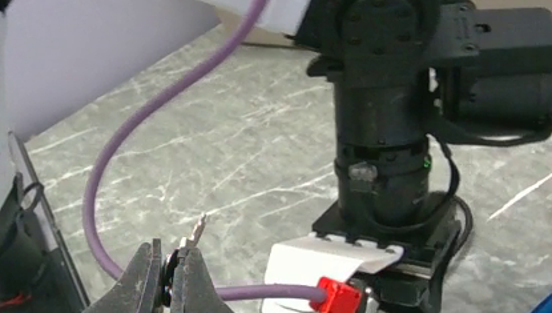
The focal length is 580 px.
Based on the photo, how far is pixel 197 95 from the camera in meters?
0.743

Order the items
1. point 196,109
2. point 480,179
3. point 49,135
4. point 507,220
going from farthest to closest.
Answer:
1. point 49,135
2. point 196,109
3. point 480,179
4. point 507,220

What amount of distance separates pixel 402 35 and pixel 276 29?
6.1 centimetres

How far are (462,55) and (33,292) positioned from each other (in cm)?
46.1

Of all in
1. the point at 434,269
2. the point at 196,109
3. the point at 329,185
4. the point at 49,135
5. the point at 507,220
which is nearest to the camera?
the point at 434,269

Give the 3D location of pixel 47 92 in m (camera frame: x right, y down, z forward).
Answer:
(-0.331, -0.093, 0.801)

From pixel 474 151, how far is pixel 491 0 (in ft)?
0.483

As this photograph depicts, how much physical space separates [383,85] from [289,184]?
29.9 cm

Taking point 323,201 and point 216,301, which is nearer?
point 216,301

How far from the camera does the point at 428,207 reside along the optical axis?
1.187 feet

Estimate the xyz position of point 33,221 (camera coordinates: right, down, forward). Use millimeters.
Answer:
(-278, 74, 628)

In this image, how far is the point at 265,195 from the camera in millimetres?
594

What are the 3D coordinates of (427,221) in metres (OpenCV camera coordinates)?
(0.088, 0.039, 0.355)

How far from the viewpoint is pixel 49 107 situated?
32.02 inches

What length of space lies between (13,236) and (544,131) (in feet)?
1.462

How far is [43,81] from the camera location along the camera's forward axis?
791 mm

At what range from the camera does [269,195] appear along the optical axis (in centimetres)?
59.2

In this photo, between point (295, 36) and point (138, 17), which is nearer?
point (295, 36)

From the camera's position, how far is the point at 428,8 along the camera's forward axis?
28.7 cm

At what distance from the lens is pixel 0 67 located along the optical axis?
38.6 cm

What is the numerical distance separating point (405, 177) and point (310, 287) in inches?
3.18

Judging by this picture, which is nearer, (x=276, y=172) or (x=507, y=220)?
(x=507, y=220)

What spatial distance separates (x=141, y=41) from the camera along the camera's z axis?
84.3 centimetres
